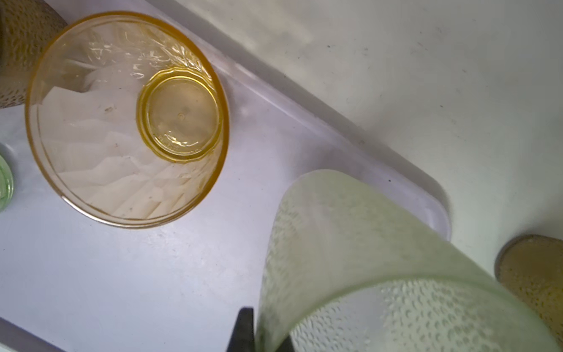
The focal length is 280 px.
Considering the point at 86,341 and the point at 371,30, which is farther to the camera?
the point at 86,341

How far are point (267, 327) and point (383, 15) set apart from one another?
0.648ft

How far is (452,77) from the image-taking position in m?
0.210

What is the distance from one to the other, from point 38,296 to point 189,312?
12.1 cm

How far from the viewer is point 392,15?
0.644ft

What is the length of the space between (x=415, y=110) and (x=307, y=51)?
88 millimetres

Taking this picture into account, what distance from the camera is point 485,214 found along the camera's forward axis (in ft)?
0.775

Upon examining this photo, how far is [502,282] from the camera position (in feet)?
0.783

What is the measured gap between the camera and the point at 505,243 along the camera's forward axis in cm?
24.4

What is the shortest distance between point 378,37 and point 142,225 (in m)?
0.186

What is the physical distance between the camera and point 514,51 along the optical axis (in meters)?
0.209

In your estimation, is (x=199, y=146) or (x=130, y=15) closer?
(x=130, y=15)

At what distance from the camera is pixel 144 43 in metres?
0.124

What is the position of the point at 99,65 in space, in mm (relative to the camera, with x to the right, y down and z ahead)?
(-89, -51, 130)

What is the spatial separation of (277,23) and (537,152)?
0.699ft

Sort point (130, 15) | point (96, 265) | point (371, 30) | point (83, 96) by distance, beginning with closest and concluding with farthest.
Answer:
point (130, 15) < point (83, 96) < point (371, 30) < point (96, 265)

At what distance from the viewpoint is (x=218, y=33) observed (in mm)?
189

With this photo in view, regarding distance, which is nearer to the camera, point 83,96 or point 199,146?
point 83,96

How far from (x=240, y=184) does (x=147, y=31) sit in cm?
12.2

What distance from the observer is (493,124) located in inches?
8.66

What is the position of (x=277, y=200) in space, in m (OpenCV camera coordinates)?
(-0.004, 0.017, 0.217)

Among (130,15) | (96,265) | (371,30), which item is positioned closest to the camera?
(130,15)

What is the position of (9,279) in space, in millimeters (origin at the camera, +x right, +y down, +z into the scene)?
(-216, 77, 214)
